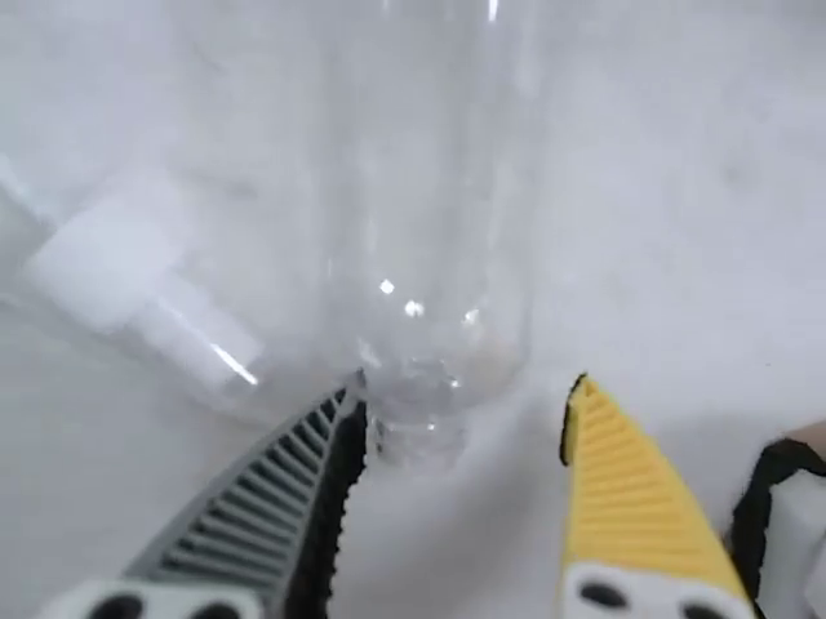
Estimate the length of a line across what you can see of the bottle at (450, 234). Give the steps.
Actual size ≈ 4.3 cm
Edges: (331, 234), (532, 234)
Apparent size = 532 - 331 = 201 px
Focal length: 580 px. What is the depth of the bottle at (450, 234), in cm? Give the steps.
Distance = focal length * actual size / apparent size = 580 * 4.3 / 201 = 12.4 cm
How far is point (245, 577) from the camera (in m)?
0.079
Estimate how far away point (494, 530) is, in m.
0.157
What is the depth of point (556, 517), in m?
0.155
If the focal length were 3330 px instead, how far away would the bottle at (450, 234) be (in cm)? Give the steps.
Distance = focal length * actual size / apparent size = 3330 * 4.3 / 201 = 71.2 cm
